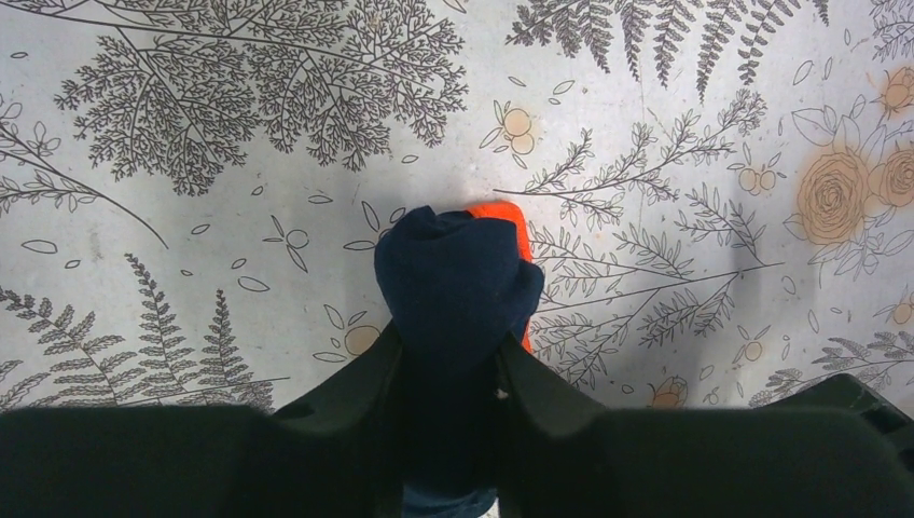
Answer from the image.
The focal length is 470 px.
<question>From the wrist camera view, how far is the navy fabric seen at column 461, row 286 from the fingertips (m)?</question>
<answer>0.040</answer>
